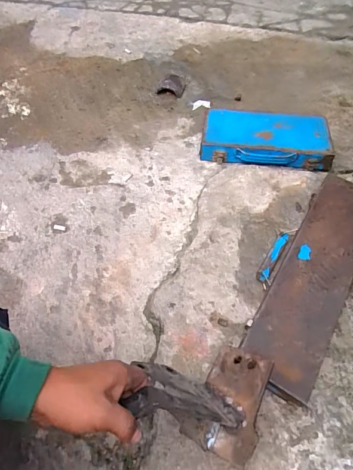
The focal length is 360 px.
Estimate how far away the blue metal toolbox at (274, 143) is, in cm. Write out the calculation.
Opposite edges: (202, 133), (332, 145)
Real span ≈ 33.4 cm
Span in the image = √((332 - 202)² + (145 - 133)²) = 131 px
Depth = focal length × real span / span in the image = 360 × 33.4 / 131 = 91.8 cm
